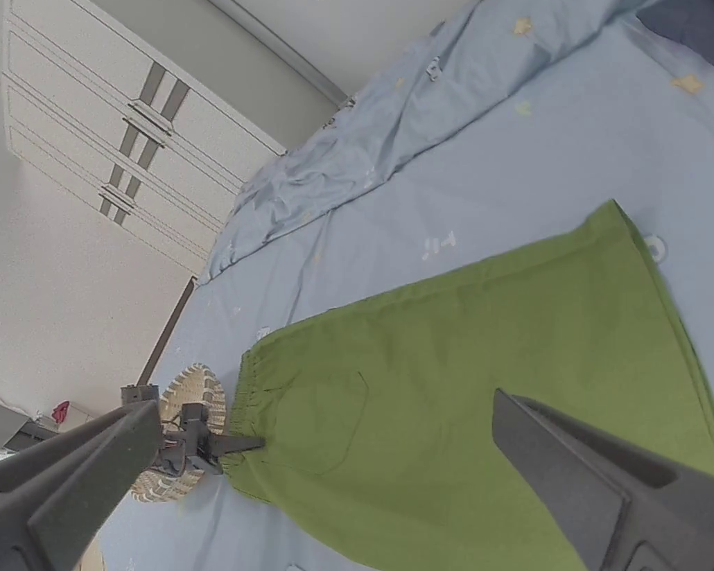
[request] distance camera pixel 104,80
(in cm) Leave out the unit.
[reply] 115.6
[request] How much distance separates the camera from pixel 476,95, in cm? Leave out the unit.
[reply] 50.3
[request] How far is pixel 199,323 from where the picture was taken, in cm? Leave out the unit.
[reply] 109.5
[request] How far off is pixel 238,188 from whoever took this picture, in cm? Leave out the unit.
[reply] 162.0
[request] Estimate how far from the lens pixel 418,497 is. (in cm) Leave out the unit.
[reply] 27.4
